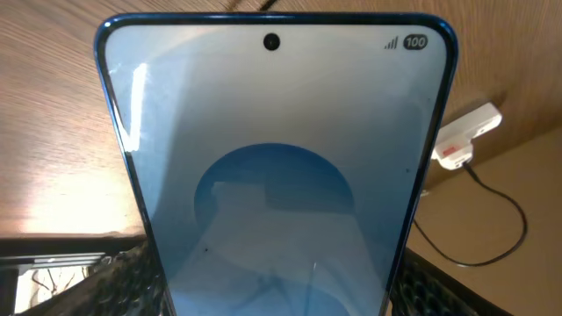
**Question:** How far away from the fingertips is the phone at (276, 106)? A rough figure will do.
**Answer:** 2 inches

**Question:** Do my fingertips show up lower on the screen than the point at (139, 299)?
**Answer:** no

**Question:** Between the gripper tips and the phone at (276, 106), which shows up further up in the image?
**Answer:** the phone at (276, 106)

